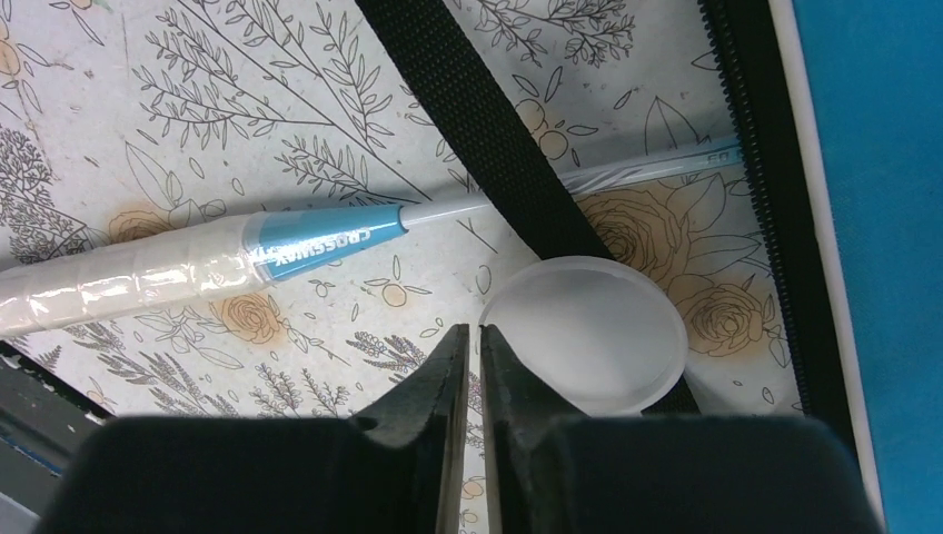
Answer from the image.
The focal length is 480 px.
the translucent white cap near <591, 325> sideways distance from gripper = Right by 0.04 meters
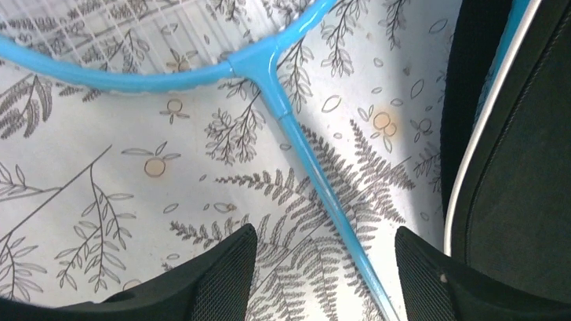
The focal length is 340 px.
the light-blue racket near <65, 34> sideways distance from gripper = Left by 0.10 meters
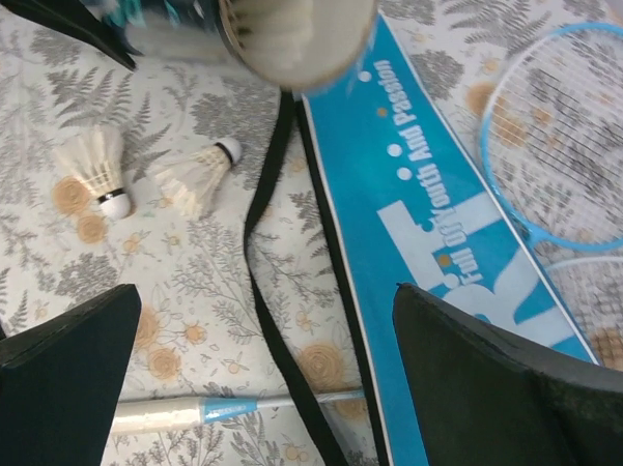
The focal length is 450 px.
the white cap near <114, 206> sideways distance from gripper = Left by 0.14 meters
